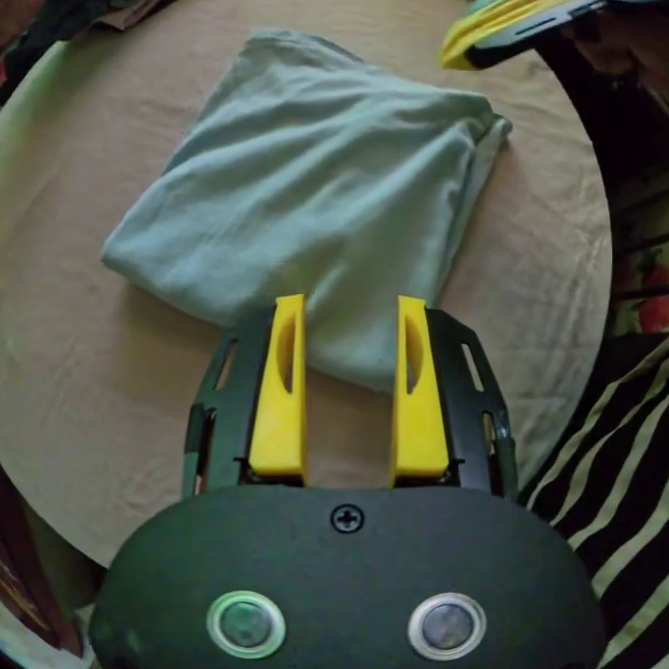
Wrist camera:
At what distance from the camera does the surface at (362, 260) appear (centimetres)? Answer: 21.1
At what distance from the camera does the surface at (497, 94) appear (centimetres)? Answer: 23.2
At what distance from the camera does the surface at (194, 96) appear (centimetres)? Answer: 21.8
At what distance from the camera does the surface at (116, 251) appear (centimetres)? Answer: 18.0
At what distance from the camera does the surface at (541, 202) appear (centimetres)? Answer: 23.8
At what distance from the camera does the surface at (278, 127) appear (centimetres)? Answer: 21.7
